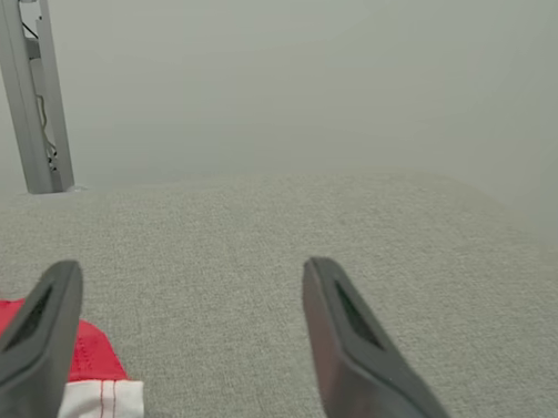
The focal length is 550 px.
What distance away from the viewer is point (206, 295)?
316 mm

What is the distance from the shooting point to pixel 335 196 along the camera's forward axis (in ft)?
1.496

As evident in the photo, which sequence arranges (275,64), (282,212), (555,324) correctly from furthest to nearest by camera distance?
(275,64) > (282,212) > (555,324)

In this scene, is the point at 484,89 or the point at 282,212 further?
the point at 484,89

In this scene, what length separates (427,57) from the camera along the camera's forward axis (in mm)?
752

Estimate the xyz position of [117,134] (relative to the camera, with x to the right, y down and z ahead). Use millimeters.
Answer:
(-217, -99, 710)

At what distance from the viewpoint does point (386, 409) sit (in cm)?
7.8

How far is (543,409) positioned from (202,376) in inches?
5.88

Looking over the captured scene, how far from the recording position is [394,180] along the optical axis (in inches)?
19.68

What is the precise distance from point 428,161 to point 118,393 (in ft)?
2.275

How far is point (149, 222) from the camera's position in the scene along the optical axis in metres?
0.396

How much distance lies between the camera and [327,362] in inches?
3.59

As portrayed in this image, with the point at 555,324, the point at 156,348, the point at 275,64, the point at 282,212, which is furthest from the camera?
the point at 275,64

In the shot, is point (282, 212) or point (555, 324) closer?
point (555, 324)

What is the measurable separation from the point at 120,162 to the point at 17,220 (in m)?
0.347

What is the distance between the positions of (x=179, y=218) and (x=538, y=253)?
0.244m

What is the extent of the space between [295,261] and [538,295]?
0.454 ft

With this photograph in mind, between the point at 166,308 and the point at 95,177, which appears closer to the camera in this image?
the point at 166,308

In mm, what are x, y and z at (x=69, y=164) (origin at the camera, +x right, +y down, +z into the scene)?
(-286, -60, 715)

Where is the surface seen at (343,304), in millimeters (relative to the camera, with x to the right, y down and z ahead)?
(10, 16, 98)

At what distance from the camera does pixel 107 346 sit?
25.0 centimetres

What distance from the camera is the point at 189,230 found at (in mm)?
388

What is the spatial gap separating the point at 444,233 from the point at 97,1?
1.564 feet
